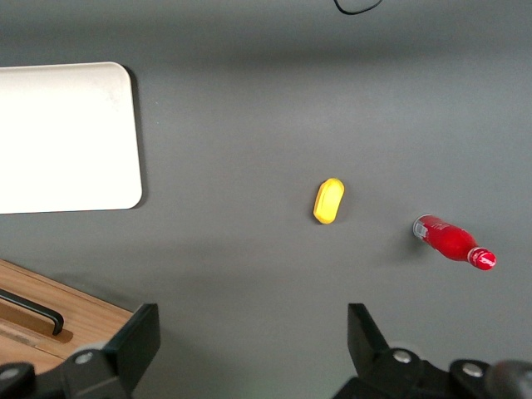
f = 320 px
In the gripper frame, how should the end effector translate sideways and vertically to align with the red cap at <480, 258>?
right by 29.5 centimetres, down by 6.1 centimetres

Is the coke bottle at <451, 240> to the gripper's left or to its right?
right

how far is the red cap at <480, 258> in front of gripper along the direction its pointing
27.3 centimetres

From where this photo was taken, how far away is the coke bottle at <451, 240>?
48.2 centimetres

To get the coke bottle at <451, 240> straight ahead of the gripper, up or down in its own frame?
down

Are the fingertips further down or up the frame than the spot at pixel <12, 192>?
down

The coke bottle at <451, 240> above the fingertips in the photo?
yes

